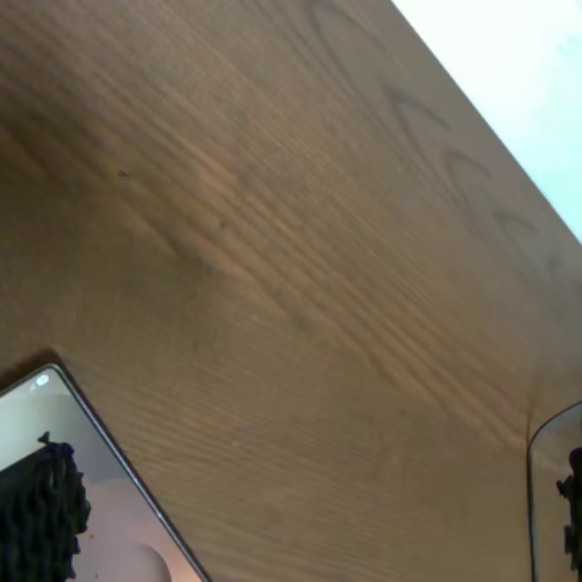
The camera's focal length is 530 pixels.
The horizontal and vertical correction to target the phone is 9.6 cm to the left and 14.5 cm down.
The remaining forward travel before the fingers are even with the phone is 9.6 cm.
